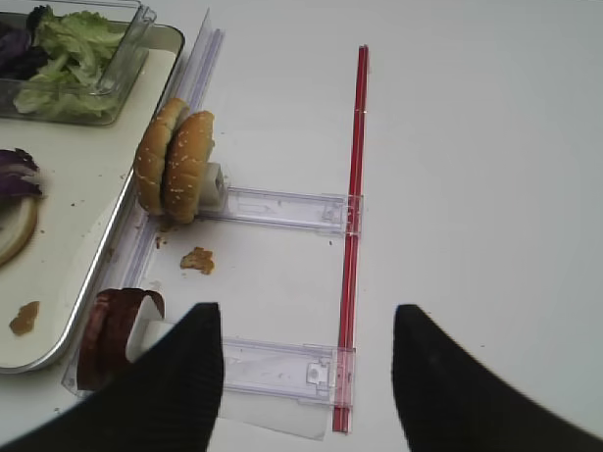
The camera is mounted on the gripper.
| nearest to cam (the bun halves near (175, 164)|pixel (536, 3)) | the bun halves near (175, 164) |
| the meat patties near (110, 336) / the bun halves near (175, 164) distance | 11.8 cm |
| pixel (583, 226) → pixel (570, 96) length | 16.7 cm |
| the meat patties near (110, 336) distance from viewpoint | 28.8 cm |
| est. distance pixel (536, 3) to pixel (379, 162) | 34.2 cm |
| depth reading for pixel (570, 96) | 49.1 cm |
